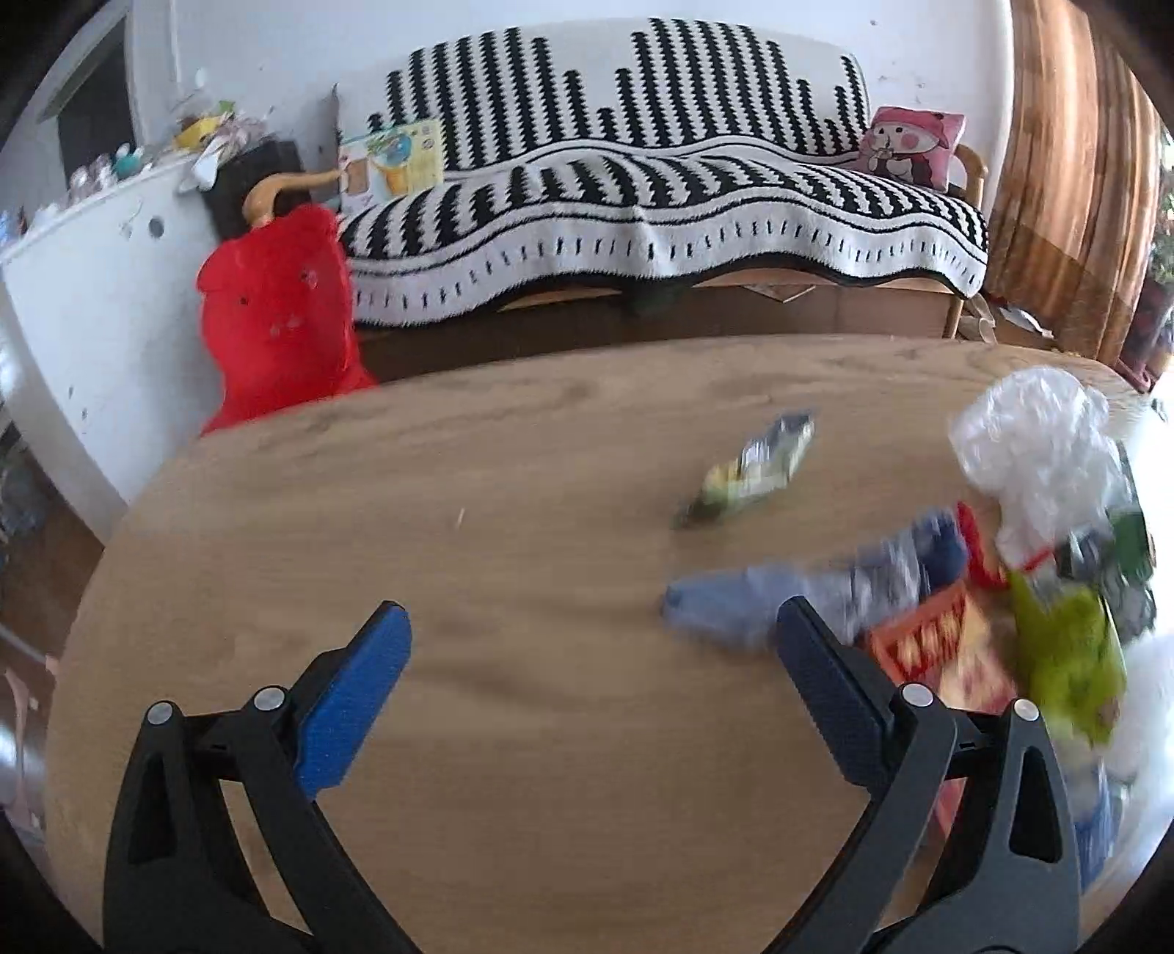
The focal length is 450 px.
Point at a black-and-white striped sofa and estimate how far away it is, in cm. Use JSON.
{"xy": [659, 185], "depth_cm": 63.9}
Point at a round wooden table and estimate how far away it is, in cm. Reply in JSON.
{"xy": [514, 529], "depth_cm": 19.8}
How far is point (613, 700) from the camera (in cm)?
14.2
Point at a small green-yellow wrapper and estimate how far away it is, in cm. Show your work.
Location: (748, 470)
Endpoints: (736, 456), (767, 496)
Size in pixels = √((767 − 736)² + (496 − 456)²) = 51 px
True size ≈ 2.3 cm
Distance from the camera = focal length × true size ÷ size in pixels = 450 × 2.3 ÷ 51 = 20.3 cm
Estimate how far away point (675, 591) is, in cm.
16.7
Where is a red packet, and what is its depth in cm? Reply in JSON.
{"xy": [938, 646], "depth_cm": 11.3}
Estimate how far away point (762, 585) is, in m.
0.15
